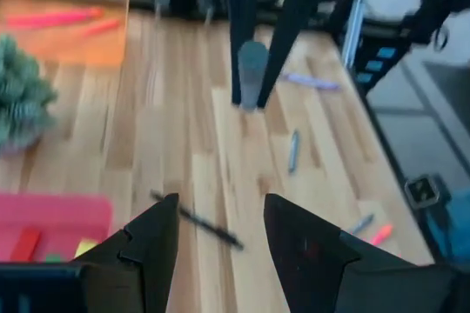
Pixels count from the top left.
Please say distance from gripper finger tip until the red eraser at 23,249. The distance separating the red eraser at 23,249 from the fingertips is 31.7 centimetres.
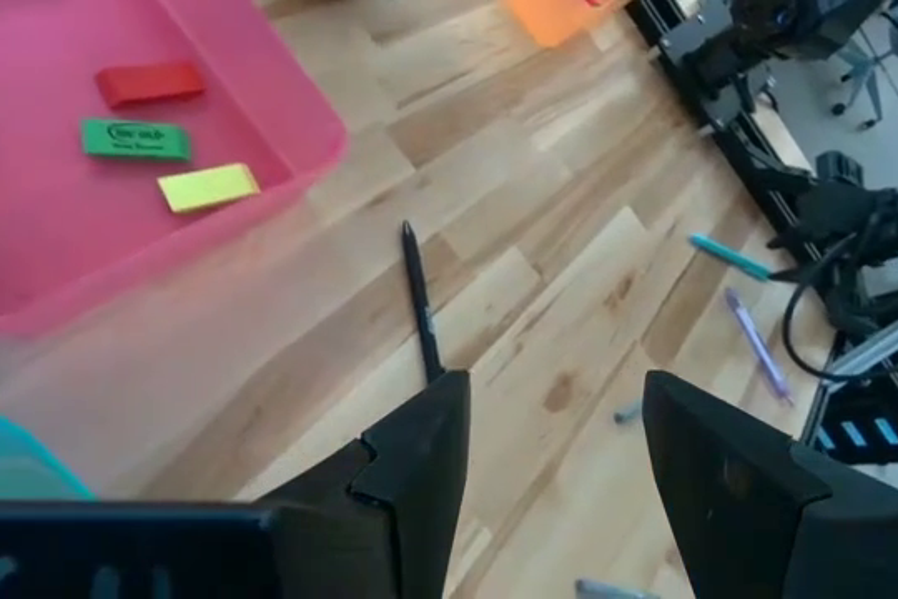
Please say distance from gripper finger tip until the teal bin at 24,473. The distance separating the teal bin at 24,473 from the fingertips is 26.5 centimetres.
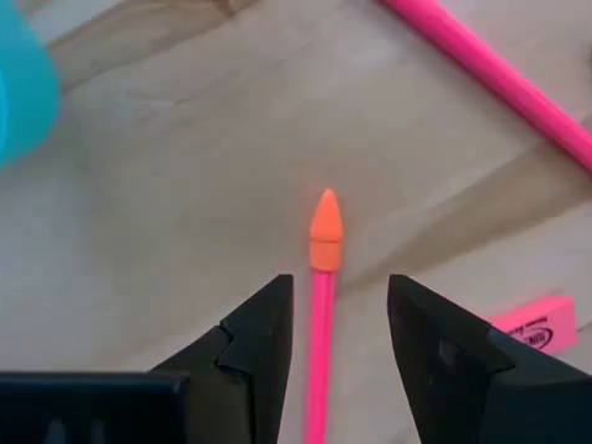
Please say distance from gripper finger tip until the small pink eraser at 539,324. The distance separating the small pink eraser at 539,324 from the fingertips is 9.1 centimetres.
